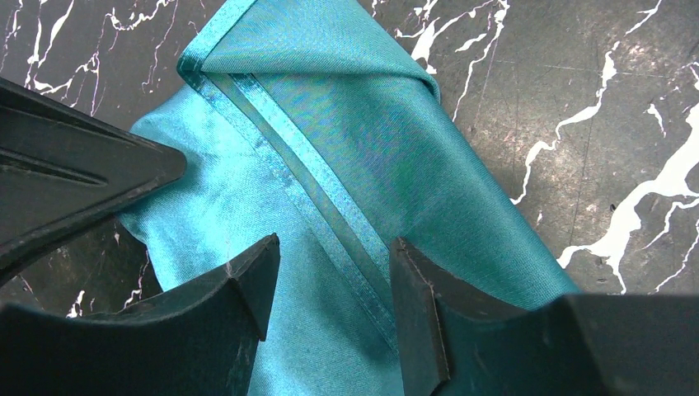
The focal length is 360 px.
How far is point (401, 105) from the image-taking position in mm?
140

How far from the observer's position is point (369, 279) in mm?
153

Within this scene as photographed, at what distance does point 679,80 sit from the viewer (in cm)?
11.8

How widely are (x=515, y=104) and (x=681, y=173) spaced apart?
58mm

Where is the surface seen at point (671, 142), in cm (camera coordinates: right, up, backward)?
(10.9, 2.0, -11.9)

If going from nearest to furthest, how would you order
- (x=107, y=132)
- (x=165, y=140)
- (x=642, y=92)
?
(x=642, y=92)
(x=107, y=132)
(x=165, y=140)

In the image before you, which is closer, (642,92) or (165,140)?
(642,92)

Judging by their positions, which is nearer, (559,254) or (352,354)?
(559,254)

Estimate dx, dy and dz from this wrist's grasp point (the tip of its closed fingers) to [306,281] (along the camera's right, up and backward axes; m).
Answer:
(-0.013, -0.020, -0.017)

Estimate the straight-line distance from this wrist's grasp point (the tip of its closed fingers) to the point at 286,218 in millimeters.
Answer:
30

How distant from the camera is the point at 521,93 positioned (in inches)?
5.36

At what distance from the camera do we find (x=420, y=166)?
0.462 ft

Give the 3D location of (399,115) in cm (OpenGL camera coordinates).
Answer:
(1.9, 3.4, -14.1)

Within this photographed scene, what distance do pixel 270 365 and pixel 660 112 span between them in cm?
19.3

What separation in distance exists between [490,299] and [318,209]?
3.61 inches

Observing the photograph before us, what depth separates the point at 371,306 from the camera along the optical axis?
15.5 cm

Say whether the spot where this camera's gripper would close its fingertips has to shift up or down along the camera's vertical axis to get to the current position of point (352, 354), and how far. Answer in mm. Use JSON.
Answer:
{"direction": "down", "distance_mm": 51}

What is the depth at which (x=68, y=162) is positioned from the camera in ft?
0.452

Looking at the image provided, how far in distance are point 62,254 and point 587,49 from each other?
1.068 feet

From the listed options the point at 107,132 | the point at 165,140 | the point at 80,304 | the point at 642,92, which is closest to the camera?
the point at 642,92

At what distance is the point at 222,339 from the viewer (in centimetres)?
8.2

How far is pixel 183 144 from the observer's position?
7.17 inches

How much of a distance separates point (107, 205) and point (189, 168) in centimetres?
4.4

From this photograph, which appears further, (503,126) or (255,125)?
(255,125)

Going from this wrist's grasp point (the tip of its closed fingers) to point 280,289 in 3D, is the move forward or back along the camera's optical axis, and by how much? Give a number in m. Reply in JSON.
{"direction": "forward", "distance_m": 0.023}

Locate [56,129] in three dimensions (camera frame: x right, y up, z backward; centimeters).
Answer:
(-11.4, 2.8, -13.8)

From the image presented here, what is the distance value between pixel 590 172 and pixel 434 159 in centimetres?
5.6
